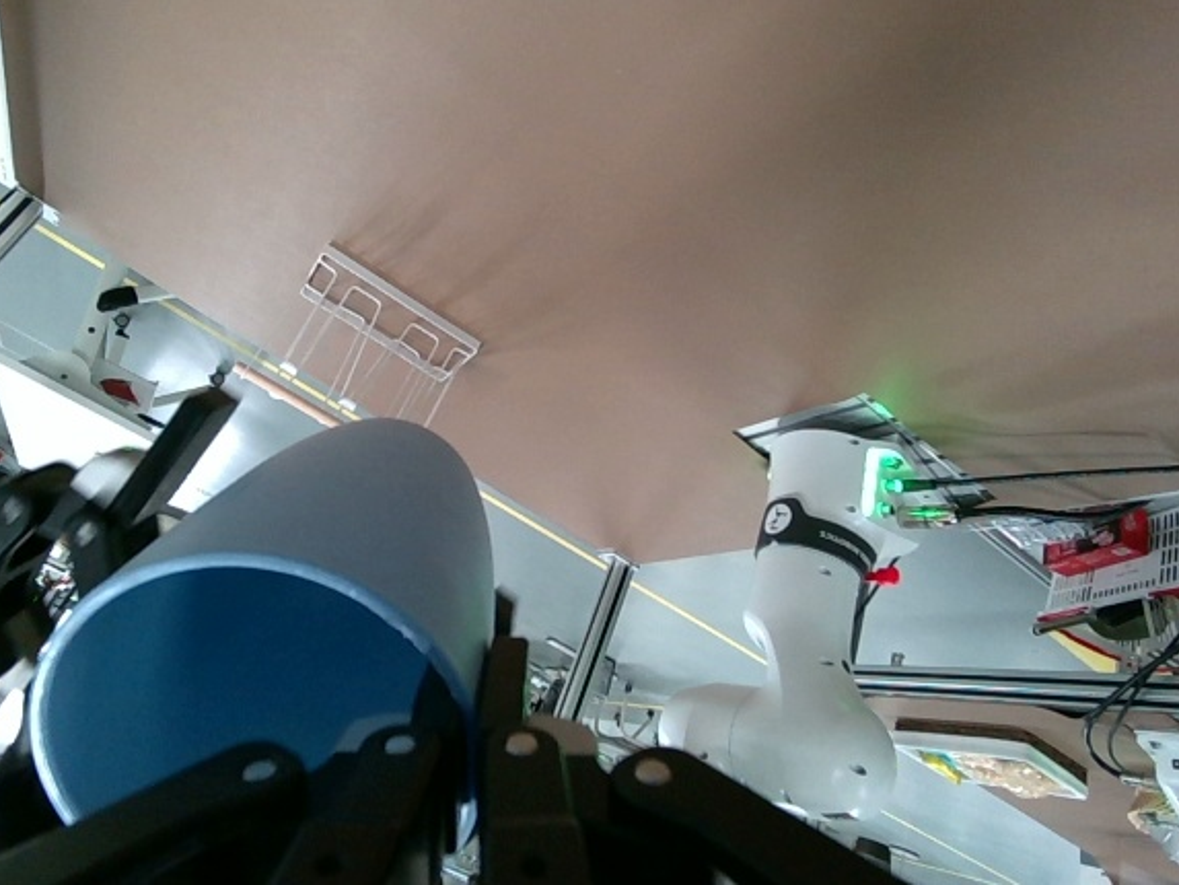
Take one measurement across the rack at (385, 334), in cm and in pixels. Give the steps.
Physical span: about 23.0 cm
Edge pixels: (311, 308), (447, 396)
Span in the image = sqrt((447 - 311)^2 + (396 - 308)^2) = 162 px
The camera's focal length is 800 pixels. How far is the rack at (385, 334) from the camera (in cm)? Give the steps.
Depth = focal length * physical span / span in the image = 800 * 23.0 / 162 = 113.6 cm
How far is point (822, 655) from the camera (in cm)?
76.1
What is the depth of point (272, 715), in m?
0.197
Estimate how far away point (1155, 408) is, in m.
0.696
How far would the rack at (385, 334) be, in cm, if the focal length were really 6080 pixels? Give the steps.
Depth = focal length * physical span / span in the image = 6080 * 23.0 / 162 = 863.2 cm
